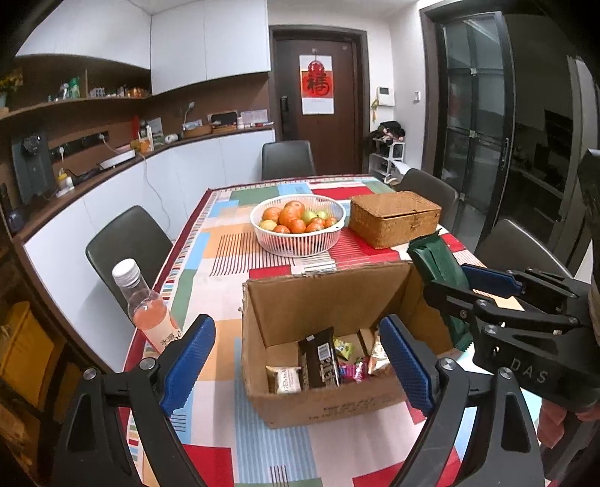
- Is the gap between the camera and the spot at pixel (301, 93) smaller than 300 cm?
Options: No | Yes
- Yes
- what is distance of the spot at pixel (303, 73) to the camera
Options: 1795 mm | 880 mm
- 1795 mm
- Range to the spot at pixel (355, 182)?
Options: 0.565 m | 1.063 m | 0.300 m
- 1.063 m
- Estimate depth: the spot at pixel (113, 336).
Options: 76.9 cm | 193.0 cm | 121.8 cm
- 76.9 cm
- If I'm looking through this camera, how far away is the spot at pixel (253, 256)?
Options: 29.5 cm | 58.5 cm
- 58.5 cm
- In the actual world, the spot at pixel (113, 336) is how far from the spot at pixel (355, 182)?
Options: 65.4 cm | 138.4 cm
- 138.4 cm
